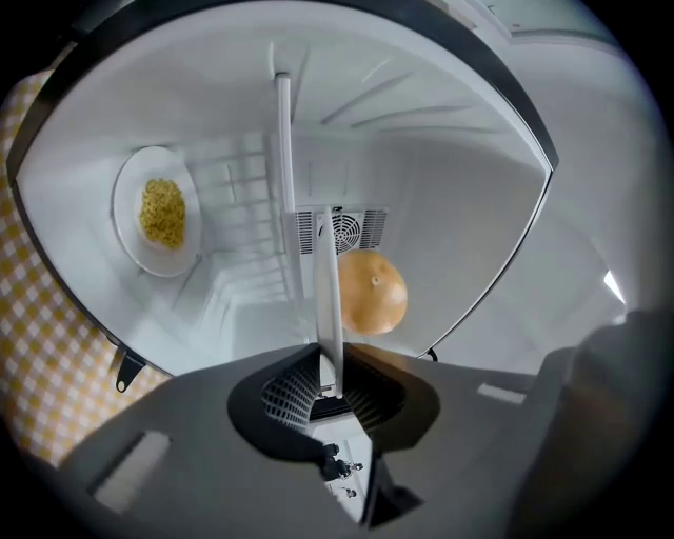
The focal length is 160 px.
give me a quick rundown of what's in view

Looking into a white compartment with a dark rim, with a vented fan grille at the back and a thin white divider. On the left is a white plate with a small pile of yellowish food, and on the right is a round tan-orange object. A checkered cloth shows outside on the left, and the dark gripper fills the bottom of the view.

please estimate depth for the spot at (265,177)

20.5 cm

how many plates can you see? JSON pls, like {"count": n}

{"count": 1}

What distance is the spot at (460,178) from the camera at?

16.2 cm

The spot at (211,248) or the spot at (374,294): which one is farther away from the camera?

the spot at (211,248)

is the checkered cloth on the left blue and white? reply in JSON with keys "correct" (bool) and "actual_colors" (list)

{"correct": false, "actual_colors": ["yellow", "white"]}

